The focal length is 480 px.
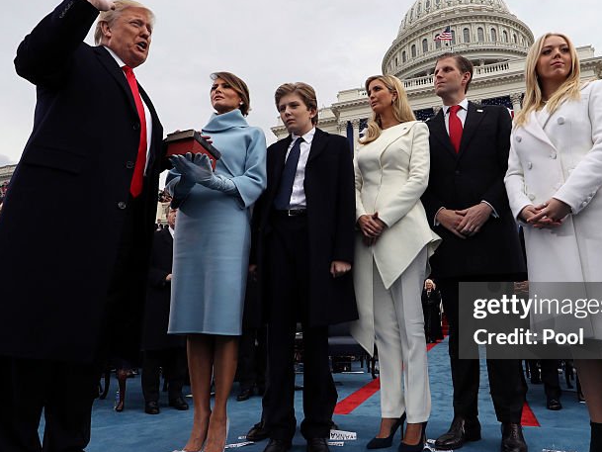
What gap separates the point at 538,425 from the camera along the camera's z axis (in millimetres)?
3256

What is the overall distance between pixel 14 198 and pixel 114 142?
426 millimetres

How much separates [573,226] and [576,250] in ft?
0.37

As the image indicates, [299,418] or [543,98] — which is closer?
[543,98]

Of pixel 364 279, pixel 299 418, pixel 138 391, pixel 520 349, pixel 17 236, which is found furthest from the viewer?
pixel 138 391

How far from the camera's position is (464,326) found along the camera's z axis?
2669 mm

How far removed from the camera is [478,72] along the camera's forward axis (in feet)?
133

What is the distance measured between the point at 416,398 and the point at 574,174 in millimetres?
1442

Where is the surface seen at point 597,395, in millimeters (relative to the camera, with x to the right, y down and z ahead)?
(1338, 763, 2050)

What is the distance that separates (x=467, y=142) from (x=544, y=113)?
593 mm

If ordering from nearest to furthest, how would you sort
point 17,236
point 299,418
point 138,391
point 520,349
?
point 17,236
point 520,349
point 299,418
point 138,391

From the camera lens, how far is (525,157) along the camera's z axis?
7.60ft

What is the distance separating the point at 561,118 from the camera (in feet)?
7.20

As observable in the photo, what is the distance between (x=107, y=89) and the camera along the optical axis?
2226 millimetres

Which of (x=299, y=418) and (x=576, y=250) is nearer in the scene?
(x=576, y=250)

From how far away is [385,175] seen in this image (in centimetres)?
290

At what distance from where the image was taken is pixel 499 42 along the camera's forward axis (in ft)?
166

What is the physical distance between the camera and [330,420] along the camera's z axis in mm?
2632

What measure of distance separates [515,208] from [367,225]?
32.9 inches

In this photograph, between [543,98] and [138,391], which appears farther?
[138,391]

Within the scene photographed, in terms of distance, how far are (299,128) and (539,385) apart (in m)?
4.65

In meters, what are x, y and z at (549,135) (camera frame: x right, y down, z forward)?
(1.23, -0.45, 2.23)

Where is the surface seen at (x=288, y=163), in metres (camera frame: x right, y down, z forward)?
(-0.07, -0.38, 2.89)
